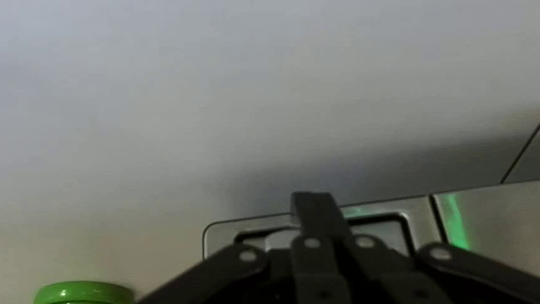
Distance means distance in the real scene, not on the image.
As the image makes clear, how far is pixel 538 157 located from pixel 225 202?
0.142m

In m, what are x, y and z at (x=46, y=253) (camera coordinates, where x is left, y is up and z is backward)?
(0.132, -0.060, -0.261)

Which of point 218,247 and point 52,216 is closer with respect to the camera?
point 218,247

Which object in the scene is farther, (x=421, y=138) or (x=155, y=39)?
(x=421, y=138)

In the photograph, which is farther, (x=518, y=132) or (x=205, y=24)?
(x=518, y=132)

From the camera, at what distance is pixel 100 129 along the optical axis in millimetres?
168

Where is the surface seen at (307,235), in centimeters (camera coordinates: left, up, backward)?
(-1.1, -2.4, -13.2)

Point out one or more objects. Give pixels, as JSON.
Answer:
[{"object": "pale button", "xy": [280, 239]}]

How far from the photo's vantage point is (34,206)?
21.3cm

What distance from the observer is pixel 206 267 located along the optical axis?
0.113 meters

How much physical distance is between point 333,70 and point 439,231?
7.0 cm

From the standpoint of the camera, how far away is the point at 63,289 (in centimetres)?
29.6

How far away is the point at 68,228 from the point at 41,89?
0.111 m

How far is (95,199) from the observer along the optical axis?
0.212m

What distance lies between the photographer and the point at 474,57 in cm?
15.6

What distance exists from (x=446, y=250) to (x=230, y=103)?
8.4cm

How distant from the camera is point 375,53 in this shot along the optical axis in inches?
5.89

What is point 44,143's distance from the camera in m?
0.172
